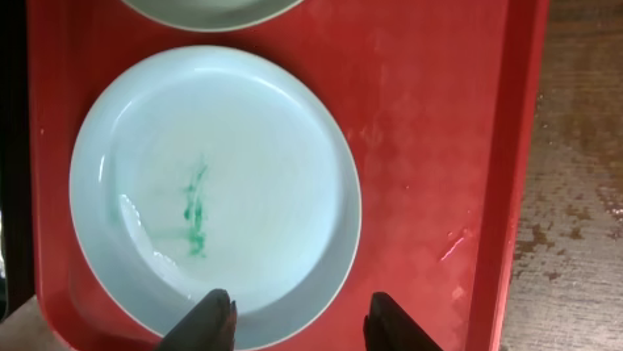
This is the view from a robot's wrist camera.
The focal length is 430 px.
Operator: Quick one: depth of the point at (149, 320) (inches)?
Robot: Depth: 11.2 in.
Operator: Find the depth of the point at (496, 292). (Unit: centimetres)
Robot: Approximately 24.1 cm.
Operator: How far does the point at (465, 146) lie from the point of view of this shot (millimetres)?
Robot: Maybe 243 mm.
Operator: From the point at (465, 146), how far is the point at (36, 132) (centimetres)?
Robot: Close to 26.8 cm.
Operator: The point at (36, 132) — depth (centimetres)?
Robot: It's about 26.9 cm away.
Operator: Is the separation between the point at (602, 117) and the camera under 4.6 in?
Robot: nope
